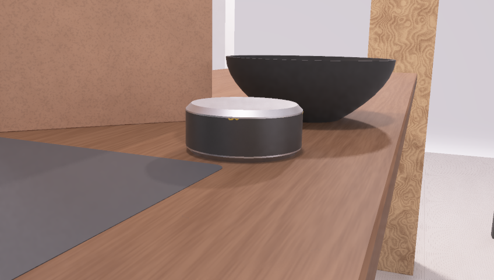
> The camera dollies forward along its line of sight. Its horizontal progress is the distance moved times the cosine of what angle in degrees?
11 degrees
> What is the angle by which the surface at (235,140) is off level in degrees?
90 degrees
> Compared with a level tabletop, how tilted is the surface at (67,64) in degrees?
90 degrees
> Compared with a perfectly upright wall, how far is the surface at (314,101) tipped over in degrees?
45 degrees
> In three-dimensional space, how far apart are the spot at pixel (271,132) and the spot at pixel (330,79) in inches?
5.4 inches
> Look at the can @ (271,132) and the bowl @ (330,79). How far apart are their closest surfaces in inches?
2.2 inches
